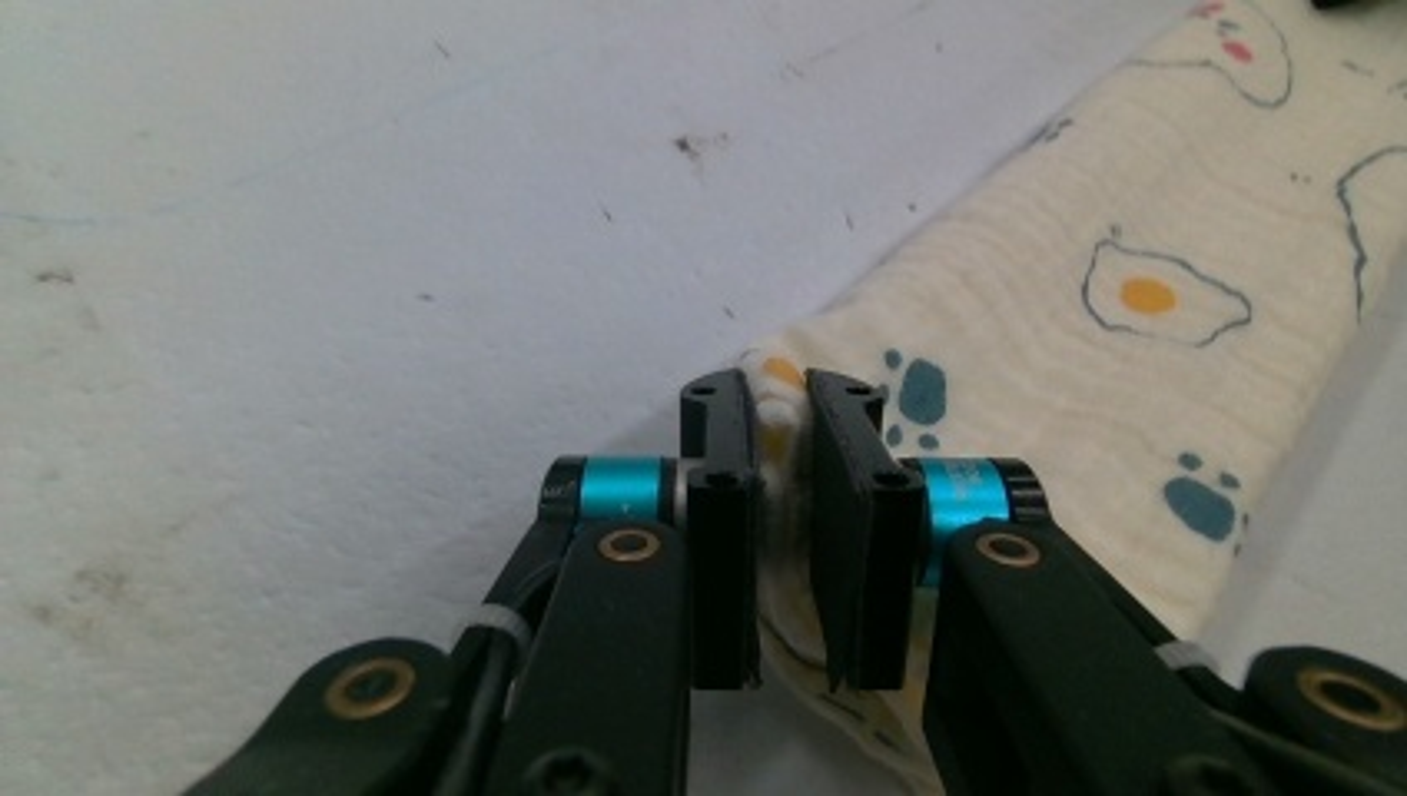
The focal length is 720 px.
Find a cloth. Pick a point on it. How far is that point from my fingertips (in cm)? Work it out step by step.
Where the fingertips would meet: pixel (769, 438), depth: about 11.2 cm
Cloth: pixel (1100, 330), depth: about 12.8 cm
Forward = object depth - fingertip depth = 12.8 - 11.2 = 1.6 cm
Right of the fingertips: about 6.1 cm
Down from the fingertips: about -1.8 cm
Total distance = sqrt(forward^2 + right^2 + down^2) = sqrt(1.6^2 + 6.1^2 + (-1.8)^2) = 6.6 cm
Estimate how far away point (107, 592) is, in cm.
9.5
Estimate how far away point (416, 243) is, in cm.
13.2
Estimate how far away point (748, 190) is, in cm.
15.5
